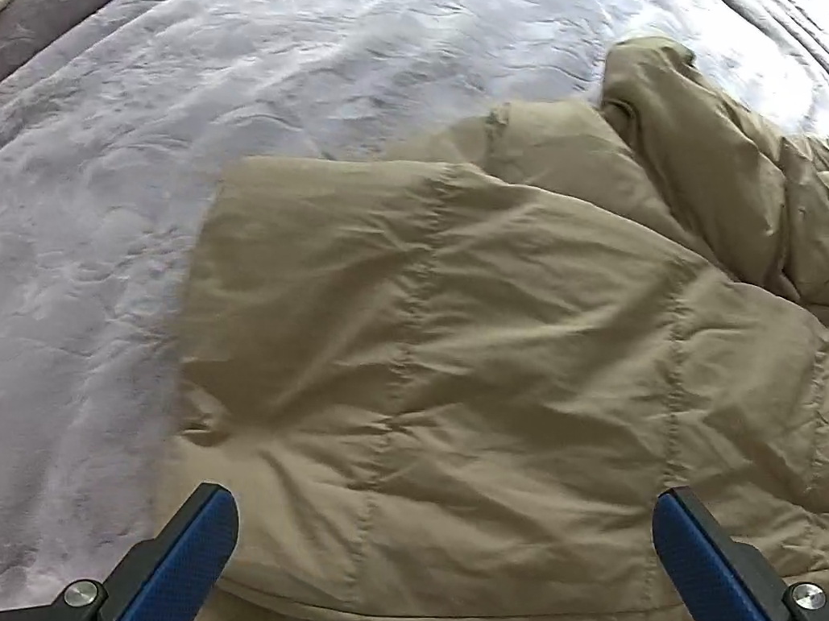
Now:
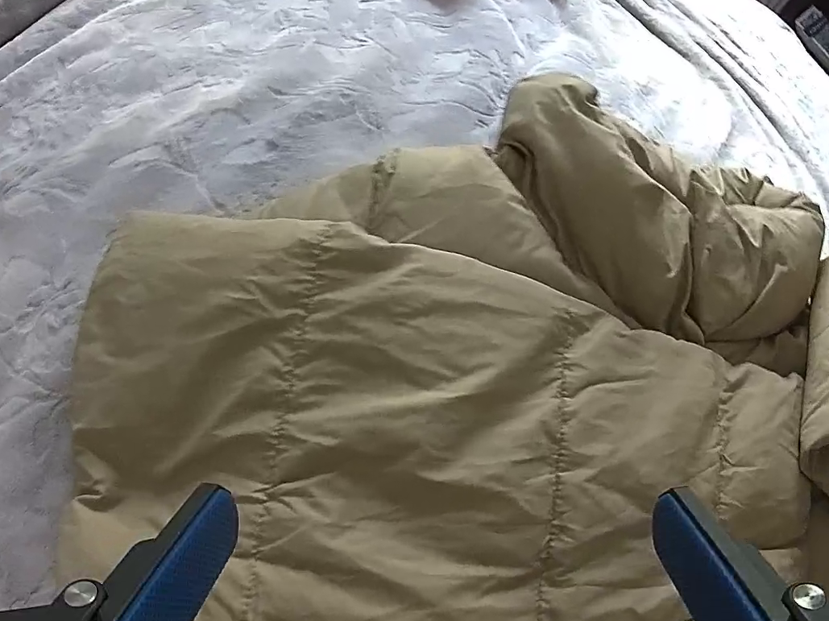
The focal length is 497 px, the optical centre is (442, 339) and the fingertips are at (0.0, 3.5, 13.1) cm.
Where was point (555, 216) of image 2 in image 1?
[660, 170]
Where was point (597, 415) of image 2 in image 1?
[708, 358]
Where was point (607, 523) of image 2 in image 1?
[716, 466]
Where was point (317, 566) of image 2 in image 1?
[439, 497]
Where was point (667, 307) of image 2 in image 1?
[765, 265]
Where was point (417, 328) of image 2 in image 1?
[541, 264]
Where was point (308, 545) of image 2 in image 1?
[431, 475]
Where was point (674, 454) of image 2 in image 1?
[776, 404]
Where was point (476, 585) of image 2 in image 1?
[596, 520]
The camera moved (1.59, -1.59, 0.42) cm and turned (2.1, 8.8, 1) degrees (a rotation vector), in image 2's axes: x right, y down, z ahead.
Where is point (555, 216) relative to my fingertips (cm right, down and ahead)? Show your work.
In image 1: (660, 170)
Lens distortion: too large to triangulate
Depth: about 21.4 cm
Right of the camera: about 5.1 cm
Down from the camera: about -5.5 cm
From the fingertips = (right, down, depth) - fingertips = (5.1, -5.5, 21.4) - (0.0, 3.5, 13.1) = (5.1, -9.0, 8.3) cm
Is that point where the fingertips would close? no
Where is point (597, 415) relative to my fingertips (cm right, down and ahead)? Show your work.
In image 1: (708, 358)
Lens distortion: significant, but it mostly cancels in the depth
Without the rotation = (708, 358) rotated by (-2.1, -8.8, -1) degrees = (617, 371)
Parallax in y = 371 - 415 = -44 px
Pixels from centre = 371 - 339 = 32 px
Depth = (focal length * move down - pixels from centre * move ahead) / parallax = (497 * (-1.59) - 32 * 0.42) / (-44) = (-790.23 - 13.44) / (-44) = -803.67 / (-44) = 18.3 cm
Right of the camera: about 5.9 cm
Down from the camera: about 2.9 cm
From the fingertips = (right, down, depth) - fingertips = (5.9, 2.9, 18.3) - (0.0, 3.5, 13.1) = (5.9, -0.6, 5.2) cm
Is that point where the fingertips would close? no
